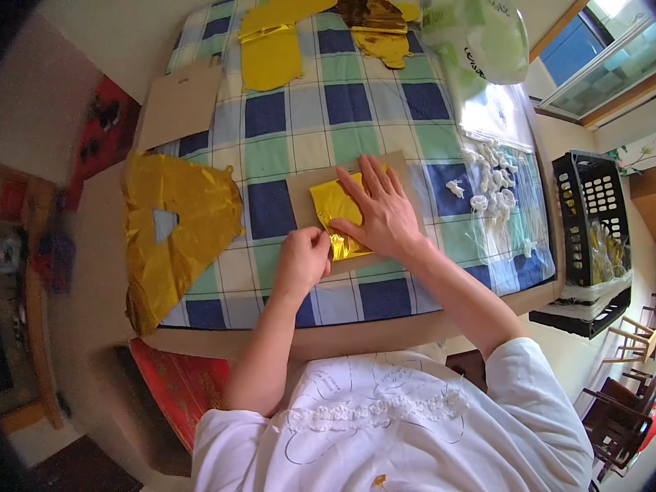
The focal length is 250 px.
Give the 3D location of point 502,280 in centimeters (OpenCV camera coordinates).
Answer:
(29.9, 6.0, 35.7)

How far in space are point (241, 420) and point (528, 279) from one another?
1.715ft

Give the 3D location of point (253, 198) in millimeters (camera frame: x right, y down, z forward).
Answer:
(-118, -75, 384)

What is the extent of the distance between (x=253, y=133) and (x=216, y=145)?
7.1 centimetres

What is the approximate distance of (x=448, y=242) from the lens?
1.225 ft

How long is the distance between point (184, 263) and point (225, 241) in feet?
0.300

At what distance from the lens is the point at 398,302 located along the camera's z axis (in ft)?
1.206

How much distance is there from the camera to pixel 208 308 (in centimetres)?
37.6

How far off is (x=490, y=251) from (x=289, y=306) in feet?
1.102

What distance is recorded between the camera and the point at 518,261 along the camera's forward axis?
1.208 feet

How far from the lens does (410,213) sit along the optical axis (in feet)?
1.170

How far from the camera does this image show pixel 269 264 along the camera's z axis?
0.377 meters

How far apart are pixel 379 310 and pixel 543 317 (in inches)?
20.61

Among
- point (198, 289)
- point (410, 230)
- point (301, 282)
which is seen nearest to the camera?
point (301, 282)

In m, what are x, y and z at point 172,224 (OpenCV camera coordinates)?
(-0.279, -0.037, 0.389)

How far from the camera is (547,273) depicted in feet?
1.179

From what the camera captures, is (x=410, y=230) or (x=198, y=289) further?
(x=198, y=289)

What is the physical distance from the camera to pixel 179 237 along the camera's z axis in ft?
1.268

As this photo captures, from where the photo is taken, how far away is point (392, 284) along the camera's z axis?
1.217ft

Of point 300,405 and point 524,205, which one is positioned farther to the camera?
point 524,205

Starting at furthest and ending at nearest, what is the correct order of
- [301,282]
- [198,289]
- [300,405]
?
1. [198,289]
2. [301,282]
3. [300,405]

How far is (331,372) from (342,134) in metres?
0.366

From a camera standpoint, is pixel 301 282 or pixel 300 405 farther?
pixel 301 282
